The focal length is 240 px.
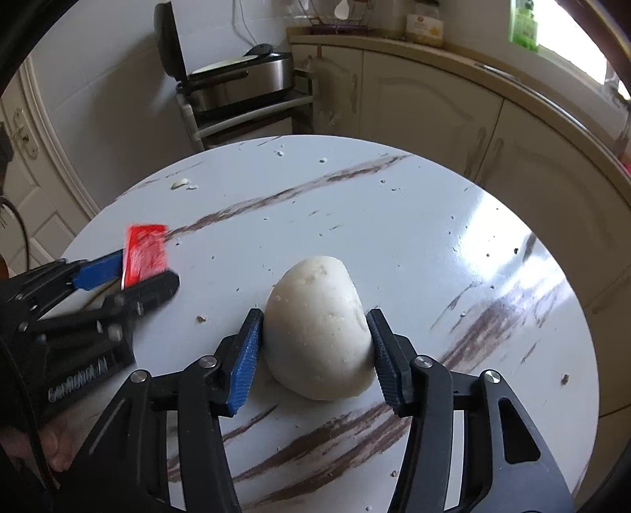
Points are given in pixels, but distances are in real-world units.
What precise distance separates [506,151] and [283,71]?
68.4 centimetres

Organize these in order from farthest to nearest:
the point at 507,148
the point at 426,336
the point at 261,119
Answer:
the point at 261,119 > the point at 507,148 > the point at 426,336

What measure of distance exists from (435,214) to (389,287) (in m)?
0.09

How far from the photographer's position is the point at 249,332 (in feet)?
0.31

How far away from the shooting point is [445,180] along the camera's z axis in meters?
0.21

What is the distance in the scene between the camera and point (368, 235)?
0.17 metres

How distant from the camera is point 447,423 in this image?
0.05m

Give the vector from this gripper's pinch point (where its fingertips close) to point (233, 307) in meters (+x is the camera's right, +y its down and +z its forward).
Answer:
(-0.049, -0.004, 0.013)

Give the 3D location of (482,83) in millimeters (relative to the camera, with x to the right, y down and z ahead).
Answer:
(362, -362, 321)

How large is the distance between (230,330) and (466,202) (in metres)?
0.22

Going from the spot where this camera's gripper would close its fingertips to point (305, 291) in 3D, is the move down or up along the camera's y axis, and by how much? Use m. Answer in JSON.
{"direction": "up", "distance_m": 0.021}

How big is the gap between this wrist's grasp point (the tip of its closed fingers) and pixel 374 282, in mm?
47

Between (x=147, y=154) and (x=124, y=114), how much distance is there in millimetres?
231

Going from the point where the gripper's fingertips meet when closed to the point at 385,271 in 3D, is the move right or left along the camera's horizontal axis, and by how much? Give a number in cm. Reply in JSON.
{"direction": "right", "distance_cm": 4.7}

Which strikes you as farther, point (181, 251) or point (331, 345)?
point (181, 251)

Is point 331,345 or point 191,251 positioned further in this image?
point 191,251

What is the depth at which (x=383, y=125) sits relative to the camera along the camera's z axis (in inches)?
25.87

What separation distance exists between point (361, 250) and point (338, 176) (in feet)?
0.28

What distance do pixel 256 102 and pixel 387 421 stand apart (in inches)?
32.90

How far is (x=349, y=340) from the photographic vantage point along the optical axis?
90 millimetres

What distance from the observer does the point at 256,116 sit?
690 millimetres

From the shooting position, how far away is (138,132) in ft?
2.41

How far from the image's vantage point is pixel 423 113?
50.7 centimetres

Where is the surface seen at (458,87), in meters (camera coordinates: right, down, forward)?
(0.335, -0.379, 0.379)

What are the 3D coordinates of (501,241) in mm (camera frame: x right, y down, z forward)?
(164, -11, 162)

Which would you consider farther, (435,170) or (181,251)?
(435,170)

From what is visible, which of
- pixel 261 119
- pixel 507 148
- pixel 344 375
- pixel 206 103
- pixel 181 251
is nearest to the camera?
pixel 344 375
